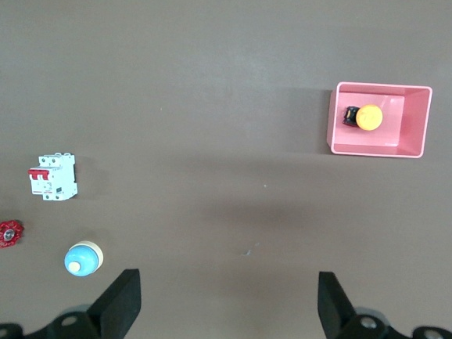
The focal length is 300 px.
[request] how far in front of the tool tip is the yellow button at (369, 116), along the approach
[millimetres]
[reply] 297 millimetres
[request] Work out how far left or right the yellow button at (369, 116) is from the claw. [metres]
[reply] right 0.188 metres
